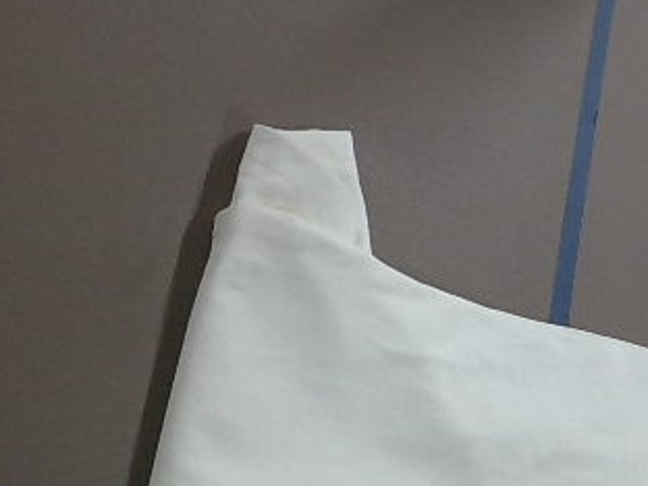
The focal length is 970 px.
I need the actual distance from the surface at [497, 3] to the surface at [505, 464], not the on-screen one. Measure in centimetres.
approximately 20.0 centimetres
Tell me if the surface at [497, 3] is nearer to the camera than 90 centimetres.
yes
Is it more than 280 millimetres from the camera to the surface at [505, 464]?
yes
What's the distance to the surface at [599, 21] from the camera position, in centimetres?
approximately 46.3 centimetres
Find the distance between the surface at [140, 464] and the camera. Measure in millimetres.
approximately 307 millimetres
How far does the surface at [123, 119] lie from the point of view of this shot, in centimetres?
approximately 33.0 centimetres
